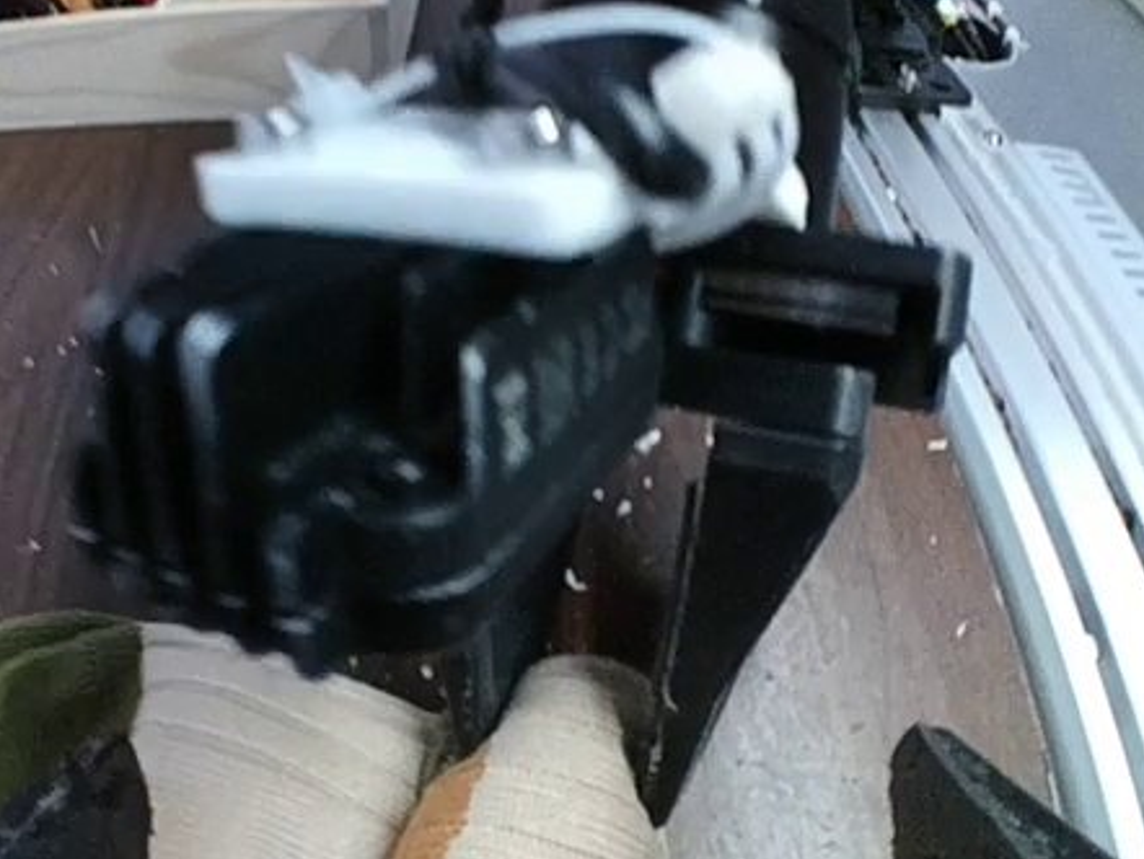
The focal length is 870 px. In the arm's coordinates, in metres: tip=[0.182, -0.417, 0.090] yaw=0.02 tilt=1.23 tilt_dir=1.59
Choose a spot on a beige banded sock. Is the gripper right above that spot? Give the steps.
Beige banded sock: pixel (531, 844)
Going straight down, the gripper lands at: (521, 790)
Error right in the image: about 0.002 m
Error up in the image: about 0.001 m
Image right, in the arm's axes = (cos(yaw), sin(yaw)) = (cos(0.02), sin(0.02)) = (1.000, 0.020)
Image up, in the arm's axes = (-sin(yaw), cos(yaw)) = (-0.020, 1.000)
Move = error right * image right + error up * image up = 0.002 * (1.000, 0.020) + 0.001 * (-0.020, 1.000) = (0.002, 0.001) m
Target = tip + move = (0.182, -0.417) + (0.002, 0.001) = (0.184, -0.416) m
Length of the move = sqrt(0.002^2 + 0.001^2) = 0.002 m
Lined up (within 0.02 m)? 0.002 < 0.02, so yes
